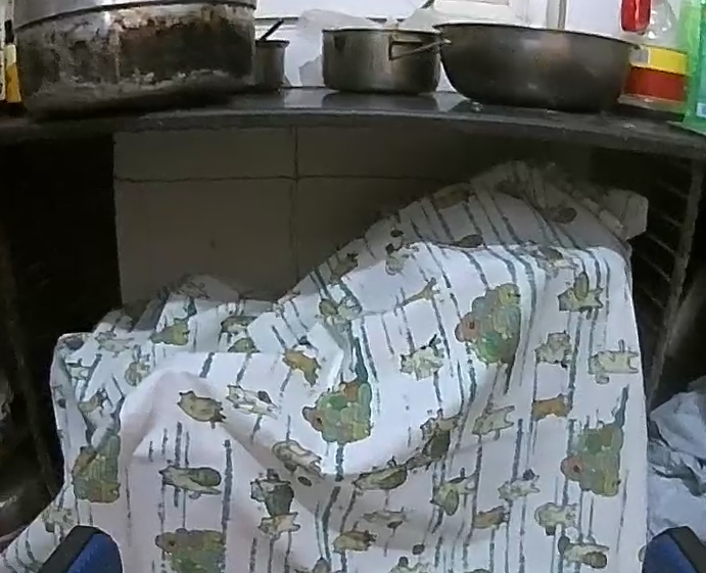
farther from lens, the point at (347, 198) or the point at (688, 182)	the point at (347, 198)
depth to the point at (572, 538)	22.9 inches
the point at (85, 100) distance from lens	20.0 inches
